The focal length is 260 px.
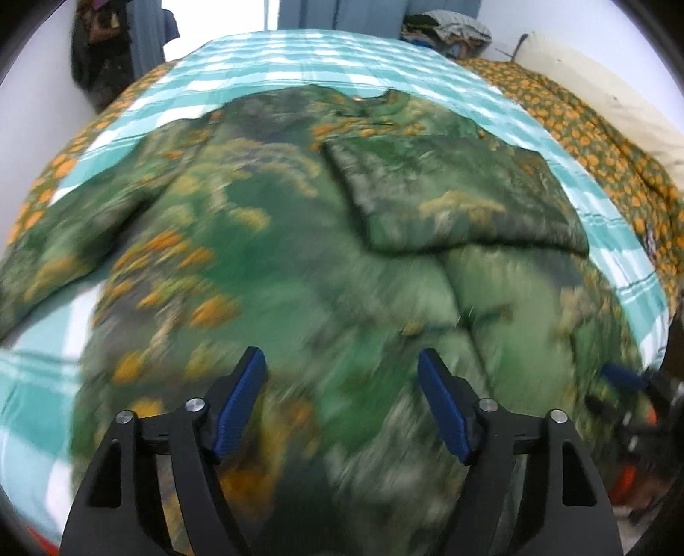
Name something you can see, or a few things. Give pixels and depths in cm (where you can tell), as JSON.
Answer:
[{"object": "dark bag", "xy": [94, 56]}, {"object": "orange-flowered blanket", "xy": [599, 141]}, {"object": "teal checked sheet", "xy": [324, 56]}, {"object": "large green jacket", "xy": [265, 239], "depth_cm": 17.8}]

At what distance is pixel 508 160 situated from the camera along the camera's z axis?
26.7 centimetres

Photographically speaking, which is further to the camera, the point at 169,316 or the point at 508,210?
the point at 508,210

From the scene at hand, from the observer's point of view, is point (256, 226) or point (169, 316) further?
point (256, 226)

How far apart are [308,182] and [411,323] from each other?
0.484 ft

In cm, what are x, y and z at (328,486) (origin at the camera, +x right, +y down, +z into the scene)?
(-0.6, 10.0, 10.2)

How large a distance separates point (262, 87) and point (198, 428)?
53.0cm

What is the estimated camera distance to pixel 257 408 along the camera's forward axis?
0.12m

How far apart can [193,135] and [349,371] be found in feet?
0.96

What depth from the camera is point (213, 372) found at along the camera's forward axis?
0.418ft

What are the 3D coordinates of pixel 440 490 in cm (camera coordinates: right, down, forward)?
(5.3, 11.0, 10.1)

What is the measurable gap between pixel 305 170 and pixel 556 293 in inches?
10.08

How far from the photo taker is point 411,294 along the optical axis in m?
0.16

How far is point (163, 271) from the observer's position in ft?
0.51

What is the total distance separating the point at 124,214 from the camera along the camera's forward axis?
16.7 centimetres

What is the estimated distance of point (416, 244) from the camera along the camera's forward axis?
18.1 cm

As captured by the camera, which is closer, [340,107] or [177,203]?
[177,203]

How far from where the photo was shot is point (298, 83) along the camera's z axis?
0.40 meters
